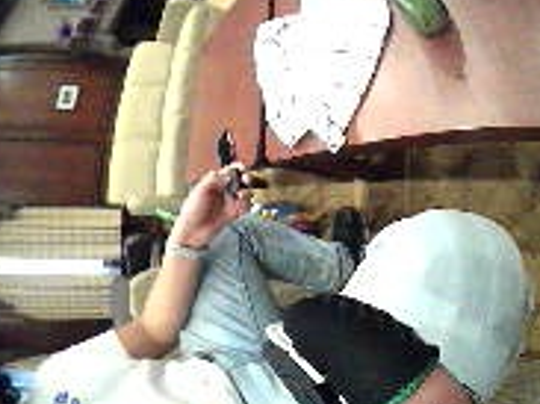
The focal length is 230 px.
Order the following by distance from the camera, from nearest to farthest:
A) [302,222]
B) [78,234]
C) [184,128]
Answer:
[302,222], [184,128], [78,234]

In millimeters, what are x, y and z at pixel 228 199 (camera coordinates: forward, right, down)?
(401, -73, -6)

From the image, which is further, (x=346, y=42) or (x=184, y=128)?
(x=184, y=128)

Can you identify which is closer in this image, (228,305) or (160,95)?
(228,305)

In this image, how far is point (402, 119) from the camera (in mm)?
257

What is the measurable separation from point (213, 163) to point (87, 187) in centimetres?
301.2

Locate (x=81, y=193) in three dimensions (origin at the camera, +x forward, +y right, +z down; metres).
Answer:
(2.605, -2.604, -0.171)

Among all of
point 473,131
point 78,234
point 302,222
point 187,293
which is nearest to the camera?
point 473,131

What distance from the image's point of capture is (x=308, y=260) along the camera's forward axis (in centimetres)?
58.5

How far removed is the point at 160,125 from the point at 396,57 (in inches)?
78.08

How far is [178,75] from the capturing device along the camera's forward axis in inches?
58.15

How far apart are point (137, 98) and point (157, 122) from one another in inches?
11.98

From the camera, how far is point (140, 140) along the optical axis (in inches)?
68.84

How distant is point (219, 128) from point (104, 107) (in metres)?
3.259

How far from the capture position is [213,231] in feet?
1.336

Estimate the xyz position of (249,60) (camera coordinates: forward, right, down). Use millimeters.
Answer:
(610, -62, -416)

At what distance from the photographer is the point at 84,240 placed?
8.488 feet

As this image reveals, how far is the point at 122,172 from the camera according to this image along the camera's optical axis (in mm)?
1672

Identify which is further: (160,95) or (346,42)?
(160,95)

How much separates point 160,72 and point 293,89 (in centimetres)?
208.6

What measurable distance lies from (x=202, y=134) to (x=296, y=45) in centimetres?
62.1

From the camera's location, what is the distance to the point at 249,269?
48.8 cm

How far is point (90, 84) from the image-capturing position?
2617 mm
